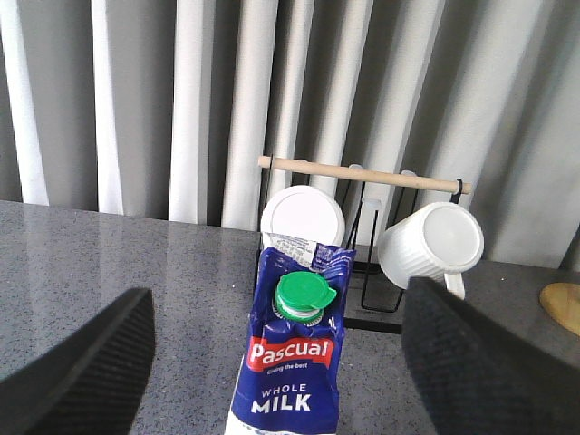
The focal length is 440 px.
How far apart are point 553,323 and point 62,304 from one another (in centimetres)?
60.8

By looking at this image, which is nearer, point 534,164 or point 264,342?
point 264,342

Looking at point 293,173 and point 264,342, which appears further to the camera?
point 293,173

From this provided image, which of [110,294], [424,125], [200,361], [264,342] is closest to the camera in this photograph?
[264,342]

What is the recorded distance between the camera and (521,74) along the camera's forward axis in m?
0.613

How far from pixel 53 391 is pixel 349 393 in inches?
16.33

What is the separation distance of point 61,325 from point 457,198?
45.2 cm

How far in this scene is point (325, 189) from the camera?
2.109ft

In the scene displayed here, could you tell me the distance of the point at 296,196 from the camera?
1.504 ft

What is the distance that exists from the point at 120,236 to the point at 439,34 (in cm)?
51.5

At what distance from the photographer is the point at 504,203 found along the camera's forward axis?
2.297 ft

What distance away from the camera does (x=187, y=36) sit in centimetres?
56.9

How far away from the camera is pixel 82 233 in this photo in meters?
0.626

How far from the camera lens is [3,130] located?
2.180 feet

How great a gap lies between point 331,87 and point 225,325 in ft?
1.089

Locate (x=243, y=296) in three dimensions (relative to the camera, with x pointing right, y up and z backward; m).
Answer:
(-0.058, -0.122, -0.547)

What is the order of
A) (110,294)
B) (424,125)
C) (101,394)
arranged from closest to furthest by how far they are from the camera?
(101,394), (110,294), (424,125)

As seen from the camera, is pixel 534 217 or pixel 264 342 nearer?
pixel 264 342

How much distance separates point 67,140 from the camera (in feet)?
2.144

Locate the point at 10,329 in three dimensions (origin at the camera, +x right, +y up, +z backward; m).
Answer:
(-0.283, -0.133, -0.453)

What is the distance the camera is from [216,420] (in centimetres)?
39.1

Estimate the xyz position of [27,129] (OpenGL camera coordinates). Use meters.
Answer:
(-0.367, 0.096, -0.626)

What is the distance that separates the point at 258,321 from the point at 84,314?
1.040ft
